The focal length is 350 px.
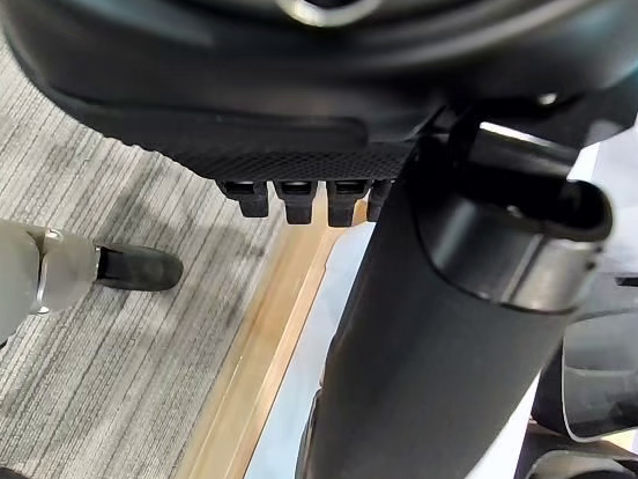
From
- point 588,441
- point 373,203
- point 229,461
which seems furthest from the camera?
point 229,461

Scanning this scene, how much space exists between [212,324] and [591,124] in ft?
1.921

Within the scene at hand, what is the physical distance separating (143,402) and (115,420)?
4.4 centimetres

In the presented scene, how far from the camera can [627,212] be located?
0.284 m

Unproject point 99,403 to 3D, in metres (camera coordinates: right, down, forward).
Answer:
(-0.320, 0.240, 0.512)

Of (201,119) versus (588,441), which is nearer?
(201,119)

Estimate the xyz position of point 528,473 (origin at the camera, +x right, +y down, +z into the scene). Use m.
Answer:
(0.146, 0.163, 0.238)

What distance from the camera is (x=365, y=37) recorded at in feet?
0.149

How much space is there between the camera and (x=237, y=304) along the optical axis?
59.1 cm

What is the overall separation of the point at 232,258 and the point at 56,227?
250 mm

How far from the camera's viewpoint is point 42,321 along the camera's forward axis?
0.493 meters

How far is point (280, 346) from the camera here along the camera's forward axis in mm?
462

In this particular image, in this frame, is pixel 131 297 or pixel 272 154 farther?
pixel 131 297

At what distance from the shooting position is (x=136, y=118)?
0.192 ft

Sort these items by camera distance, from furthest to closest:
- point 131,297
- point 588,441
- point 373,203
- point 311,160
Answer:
1. point 131,297
2. point 588,441
3. point 373,203
4. point 311,160

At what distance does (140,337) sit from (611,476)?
560 mm

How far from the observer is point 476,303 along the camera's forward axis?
0.181 feet

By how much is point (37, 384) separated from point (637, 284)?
0.739 metres

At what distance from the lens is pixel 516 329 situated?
5.6 centimetres

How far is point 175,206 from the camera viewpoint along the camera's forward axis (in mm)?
560

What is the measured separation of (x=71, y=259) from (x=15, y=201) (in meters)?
0.278

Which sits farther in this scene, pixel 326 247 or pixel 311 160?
pixel 326 247

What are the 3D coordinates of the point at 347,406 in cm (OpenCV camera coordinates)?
(0.6, 3.6, 7.5)
